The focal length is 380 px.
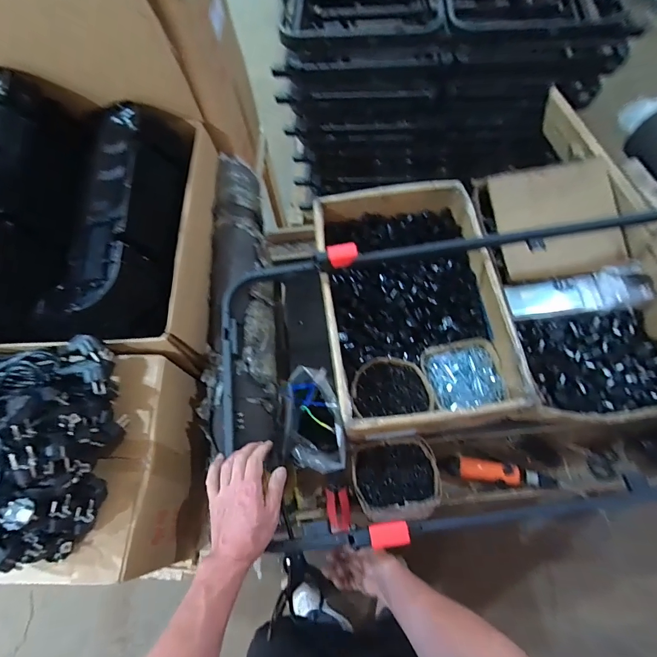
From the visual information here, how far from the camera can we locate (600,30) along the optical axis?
1.167 m

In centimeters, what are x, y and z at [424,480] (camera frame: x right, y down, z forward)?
(19.0, 30.2, 75.2)

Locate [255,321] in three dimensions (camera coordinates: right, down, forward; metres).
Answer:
(-0.142, -0.013, 0.742)

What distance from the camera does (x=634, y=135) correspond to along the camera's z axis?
1.028 m

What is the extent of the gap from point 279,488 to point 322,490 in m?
0.286

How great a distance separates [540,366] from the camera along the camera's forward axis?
81.1 centimetres

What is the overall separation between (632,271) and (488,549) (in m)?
1.101

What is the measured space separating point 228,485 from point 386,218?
0.685 meters

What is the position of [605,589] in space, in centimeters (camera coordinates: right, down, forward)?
(77.8, 73.4, 106.3)

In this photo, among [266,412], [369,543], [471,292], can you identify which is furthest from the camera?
[471,292]

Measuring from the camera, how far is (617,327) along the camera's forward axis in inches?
33.29

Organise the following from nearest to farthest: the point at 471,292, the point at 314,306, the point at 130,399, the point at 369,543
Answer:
the point at 369,543 < the point at 130,399 < the point at 471,292 < the point at 314,306

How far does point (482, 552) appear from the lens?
1431mm

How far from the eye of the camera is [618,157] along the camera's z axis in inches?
41.81

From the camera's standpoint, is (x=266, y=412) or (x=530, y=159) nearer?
(x=266, y=412)

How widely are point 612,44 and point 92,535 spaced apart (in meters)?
1.857

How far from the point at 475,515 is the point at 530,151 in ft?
4.515

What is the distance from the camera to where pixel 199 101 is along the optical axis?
0.816m

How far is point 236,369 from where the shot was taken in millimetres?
693

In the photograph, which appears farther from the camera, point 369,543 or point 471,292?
point 471,292

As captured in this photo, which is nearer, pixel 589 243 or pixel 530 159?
pixel 589 243

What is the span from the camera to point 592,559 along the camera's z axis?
3.483ft

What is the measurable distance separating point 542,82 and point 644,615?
158.2 centimetres
